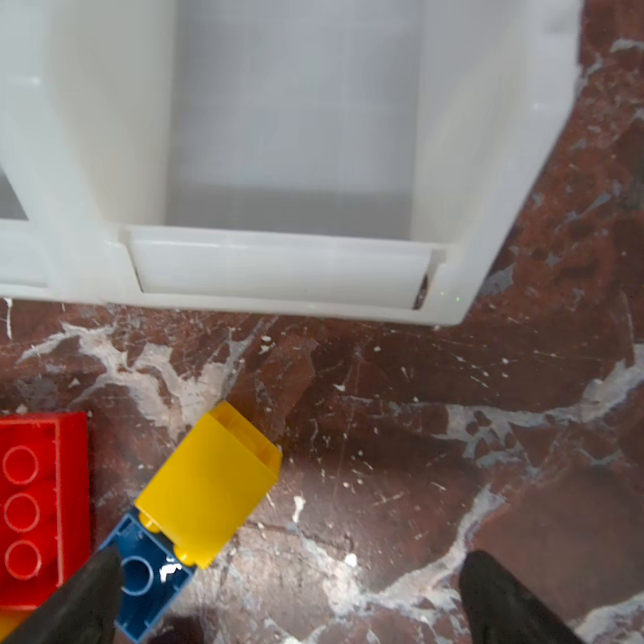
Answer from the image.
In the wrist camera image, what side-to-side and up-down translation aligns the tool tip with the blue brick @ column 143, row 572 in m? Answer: left by 0.051m; down by 0.047m
